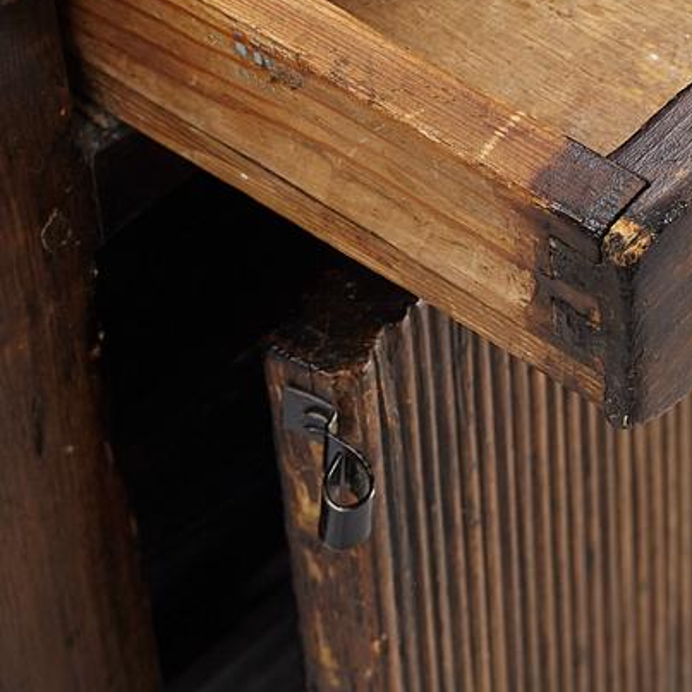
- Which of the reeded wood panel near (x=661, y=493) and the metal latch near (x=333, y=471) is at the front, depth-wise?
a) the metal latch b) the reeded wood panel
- a)
